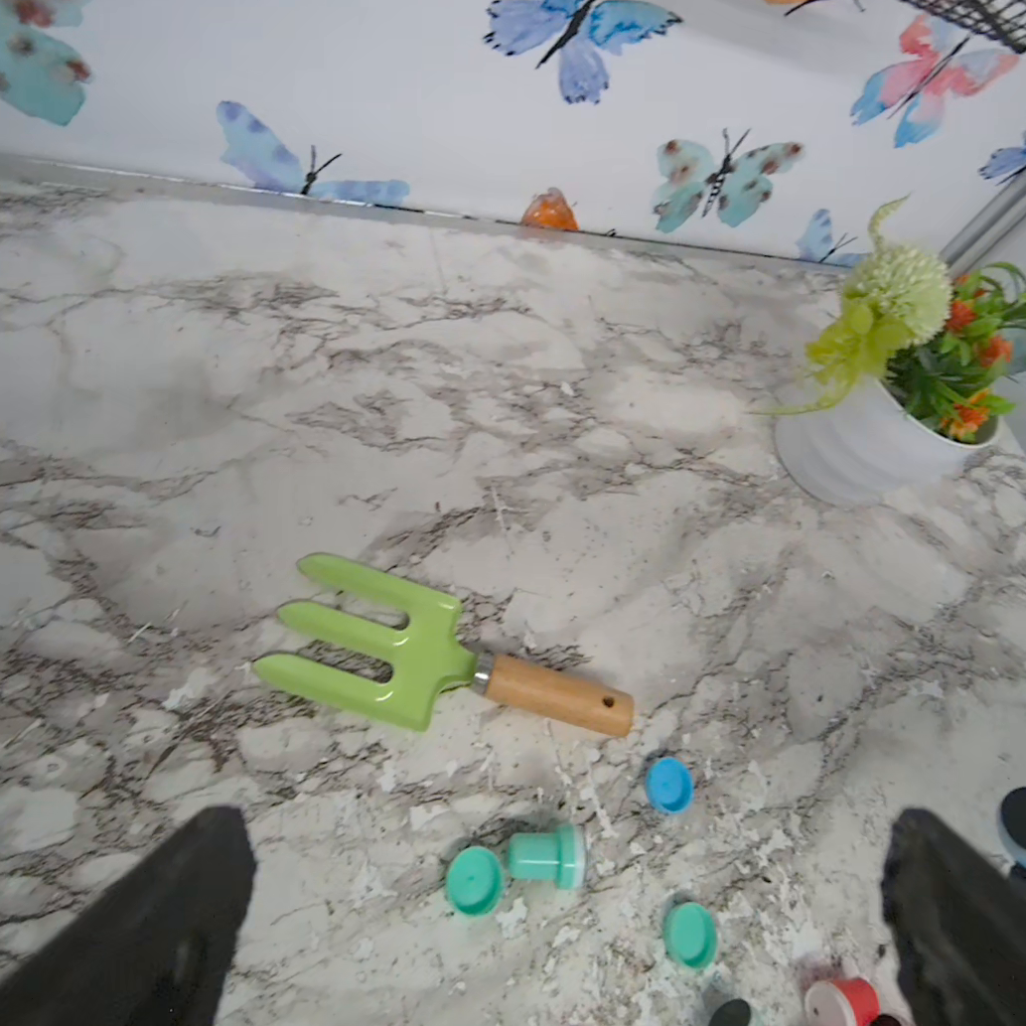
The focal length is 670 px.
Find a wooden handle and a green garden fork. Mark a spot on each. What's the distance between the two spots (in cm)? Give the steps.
Wooden handle: at (525, 685), depth: about 34.6 cm
Green garden fork: at (433, 664), depth: about 35.1 cm
Difference across the image: about 5.0 cm
Depth difference = 35.1 - 34.6 = 0.5 cm
Total distance = sqrt(difference across the image^2 + depth difference^2) = sqrt(5.0^2 + 0.5^2) = 5.0 cm
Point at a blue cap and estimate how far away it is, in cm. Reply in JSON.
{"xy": [671, 785], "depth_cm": 37.2}
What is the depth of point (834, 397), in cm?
42.3
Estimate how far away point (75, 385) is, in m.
0.36
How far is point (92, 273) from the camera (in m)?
0.39
